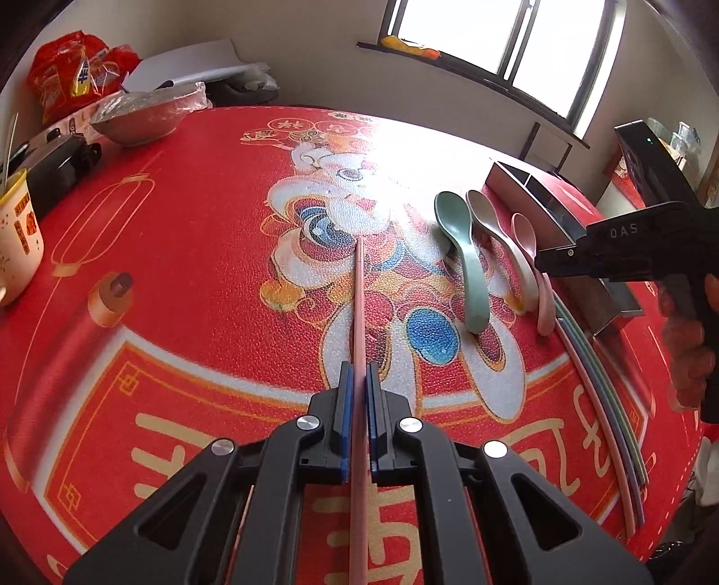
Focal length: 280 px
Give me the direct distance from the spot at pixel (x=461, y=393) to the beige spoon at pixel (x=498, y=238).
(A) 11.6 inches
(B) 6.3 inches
(B)

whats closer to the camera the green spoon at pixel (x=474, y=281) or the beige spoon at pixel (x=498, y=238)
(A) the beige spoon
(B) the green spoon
(B)

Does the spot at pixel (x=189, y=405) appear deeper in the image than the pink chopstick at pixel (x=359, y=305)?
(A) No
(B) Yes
(A)

